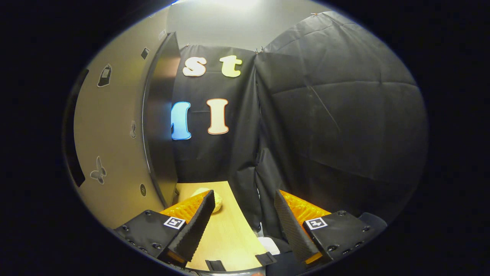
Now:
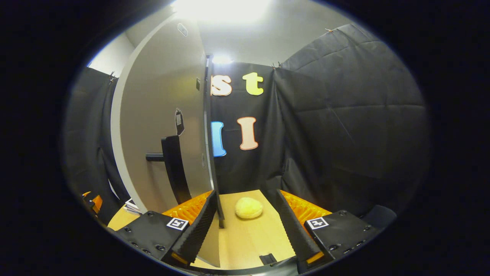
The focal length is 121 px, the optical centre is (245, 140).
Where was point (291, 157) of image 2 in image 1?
[266, 147]
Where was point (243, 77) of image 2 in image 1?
[220, 59]
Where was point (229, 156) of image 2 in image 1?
[195, 140]
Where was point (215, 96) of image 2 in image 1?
[186, 76]
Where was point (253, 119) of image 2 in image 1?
[225, 101]
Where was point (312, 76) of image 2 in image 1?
[291, 54]
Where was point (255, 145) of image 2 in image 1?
[225, 129]
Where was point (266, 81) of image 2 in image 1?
[245, 64]
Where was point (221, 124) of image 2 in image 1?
[188, 104]
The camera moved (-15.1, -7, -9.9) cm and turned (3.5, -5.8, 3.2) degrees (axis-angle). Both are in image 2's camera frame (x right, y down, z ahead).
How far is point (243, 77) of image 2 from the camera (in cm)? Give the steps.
Same point in image 1: (220, 59)
Lens distortion: too large to triangulate
Estimated depth ≈ 97.6 cm
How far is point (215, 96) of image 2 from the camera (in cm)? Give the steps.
Same point in image 1: (186, 76)
Lens distortion: too large to triangulate
Estimated depth ≈ 90.6 cm
